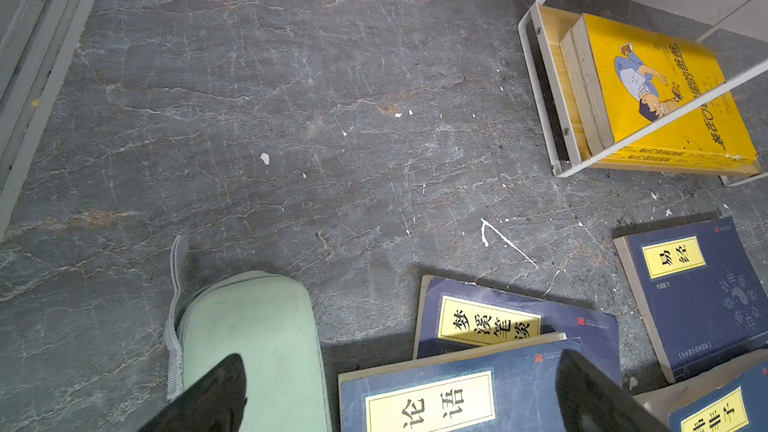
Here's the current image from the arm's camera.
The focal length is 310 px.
Prompt: Suppose the image is mirrored top-to-bottom; is the labelled navy book near 451,420 then positioned lower in it than the yellow book near 653,70?
[A] yes [B] no
Response: B

Prompt: A crop window is centered on the yellow book near 653,70. To re-center it on the labelled navy book near 451,420, which way should it slide, right or left?
[A] left [B] right
Response: A

Prompt: Tap the labelled navy book near 451,420 on its left side, camera view. Does the labelled navy book near 451,420 end up farther or closer, relative to the yellow book near 653,70?
[A] farther [B] closer
Response: B

Prompt: By the rule that equal-sized things look smaller with distance, which of two equal-sized objects at these positions would seem largest, the yellow book near 653,70 or the labelled navy book near 451,420?
[A] the yellow book [B] the labelled navy book
Response: B

Prompt: Suppose the labelled navy book near 451,420 and the yellow book near 653,70 traded spots. Would the labelled navy book near 451,420 then be nearer the camera than the yellow book near 653,70?
[A] no [B] yes
Response: A

